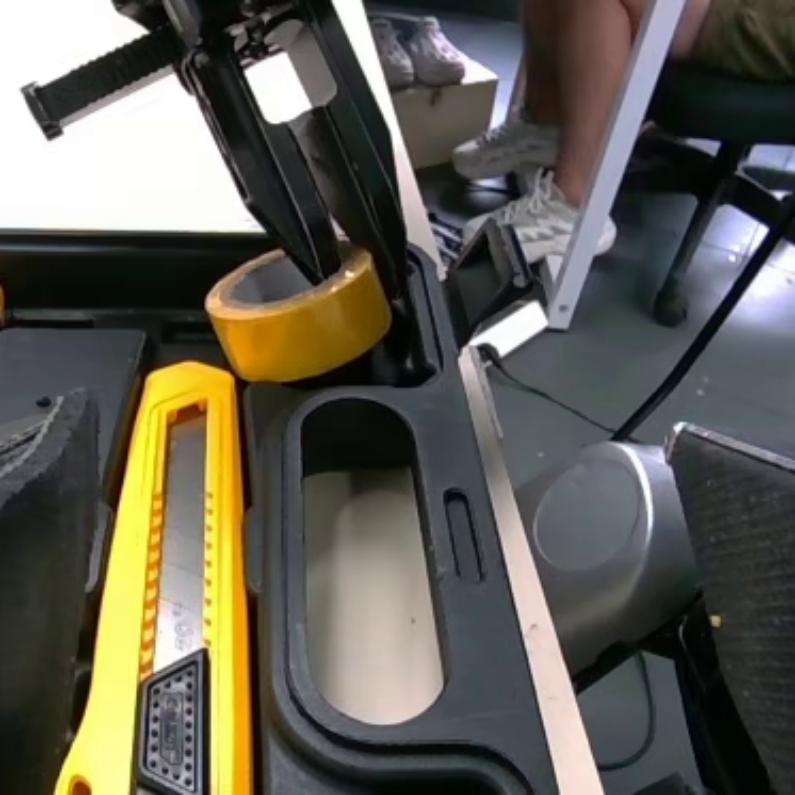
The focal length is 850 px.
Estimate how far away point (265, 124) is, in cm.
20.6
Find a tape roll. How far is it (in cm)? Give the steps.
Position in the image: (286, 329)
Edges: (220, 342), (378, 282)
Apparent span = √((378 - 220)² + (342 - 282)²) = 169 px
True span ≈ 4.2 cm
Depth = focal length · true span / apparent span = 850 · 4.2 / 169 = 21.1 cm
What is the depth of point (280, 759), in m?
0.151
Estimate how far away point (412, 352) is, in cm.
23.0
